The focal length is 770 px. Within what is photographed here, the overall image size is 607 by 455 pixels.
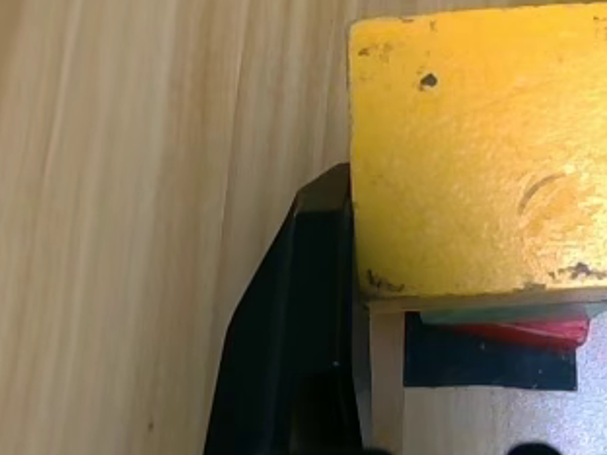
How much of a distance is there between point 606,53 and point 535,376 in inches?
5.46

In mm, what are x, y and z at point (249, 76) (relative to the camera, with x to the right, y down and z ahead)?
(-17, -50, 256)

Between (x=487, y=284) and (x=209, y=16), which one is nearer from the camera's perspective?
(x=487, y=284)

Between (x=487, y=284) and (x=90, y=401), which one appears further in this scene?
(x=90, y=401)

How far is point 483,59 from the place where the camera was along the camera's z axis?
10.5cm

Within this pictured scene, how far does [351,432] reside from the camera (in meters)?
0.087

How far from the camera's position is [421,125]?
4.13 inches

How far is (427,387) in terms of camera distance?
0.225 metres

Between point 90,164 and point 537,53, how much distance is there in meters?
0.183

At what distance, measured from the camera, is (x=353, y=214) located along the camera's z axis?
0.105m

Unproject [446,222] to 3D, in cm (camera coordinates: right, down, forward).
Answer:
(1.9, -0.1, 10.2)

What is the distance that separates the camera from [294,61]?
0.835ft

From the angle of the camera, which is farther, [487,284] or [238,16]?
[238,16]

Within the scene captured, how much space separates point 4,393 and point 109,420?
0.108ft

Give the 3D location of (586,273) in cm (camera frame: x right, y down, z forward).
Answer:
(3.7, 0.6, 9.7)

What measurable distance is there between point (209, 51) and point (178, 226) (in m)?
0.061

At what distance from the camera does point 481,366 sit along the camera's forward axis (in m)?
0.223

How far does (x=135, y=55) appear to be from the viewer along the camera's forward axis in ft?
0.863

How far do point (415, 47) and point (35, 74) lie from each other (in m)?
0.192

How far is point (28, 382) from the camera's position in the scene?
24.1cm
